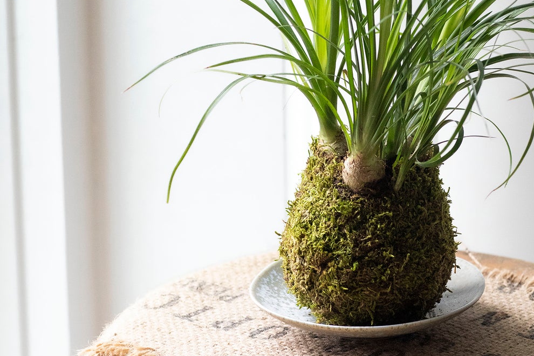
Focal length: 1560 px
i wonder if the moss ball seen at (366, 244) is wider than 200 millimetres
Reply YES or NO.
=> NO
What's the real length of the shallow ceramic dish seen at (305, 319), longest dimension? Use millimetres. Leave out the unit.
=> 131
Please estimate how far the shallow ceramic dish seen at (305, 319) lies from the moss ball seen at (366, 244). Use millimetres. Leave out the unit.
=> 58
